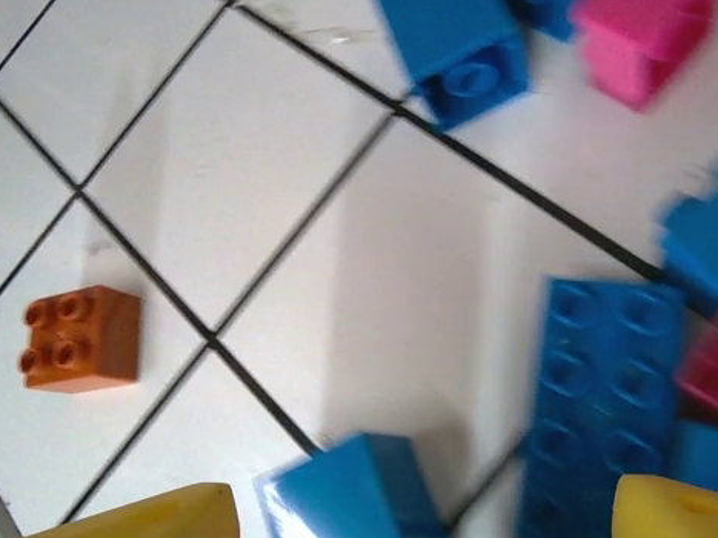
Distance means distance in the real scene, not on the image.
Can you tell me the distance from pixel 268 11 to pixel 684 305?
0.621 ft

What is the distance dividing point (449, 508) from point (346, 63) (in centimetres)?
15.3

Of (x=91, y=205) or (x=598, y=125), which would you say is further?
(x=91, y=205)

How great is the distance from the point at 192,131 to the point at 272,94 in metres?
0.04

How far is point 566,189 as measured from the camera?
0.17m

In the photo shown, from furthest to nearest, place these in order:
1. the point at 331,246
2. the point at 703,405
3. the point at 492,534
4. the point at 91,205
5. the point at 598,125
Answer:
the point at 91,205 > the point at 331,246 > the point at 598,125 > the point at 492,534 > the point at 703,405

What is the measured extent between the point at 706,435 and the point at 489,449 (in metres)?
0.06

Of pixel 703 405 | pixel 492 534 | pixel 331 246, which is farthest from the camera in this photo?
pixel 331 246

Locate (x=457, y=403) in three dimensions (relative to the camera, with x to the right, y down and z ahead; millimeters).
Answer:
(28, 38, 168)

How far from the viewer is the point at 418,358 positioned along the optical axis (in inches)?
6.95

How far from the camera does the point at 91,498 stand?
0.21 meters

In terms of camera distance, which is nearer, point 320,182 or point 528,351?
point 528,351

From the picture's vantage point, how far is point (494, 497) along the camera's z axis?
0.511 feet

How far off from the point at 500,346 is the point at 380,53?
0.11 m

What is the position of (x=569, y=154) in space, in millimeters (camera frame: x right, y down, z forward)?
(62, -34, 175)

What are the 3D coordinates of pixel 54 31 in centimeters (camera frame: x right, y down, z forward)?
(-14.3, -11.2, 30.0)

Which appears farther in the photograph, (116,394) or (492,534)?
(116,394)

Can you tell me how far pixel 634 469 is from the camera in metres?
0.12

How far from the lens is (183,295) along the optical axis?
22.1 cm

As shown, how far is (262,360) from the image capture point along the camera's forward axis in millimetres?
199

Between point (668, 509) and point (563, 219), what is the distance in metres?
0.11

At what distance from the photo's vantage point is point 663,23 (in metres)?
0.14

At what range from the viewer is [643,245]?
0.16 m
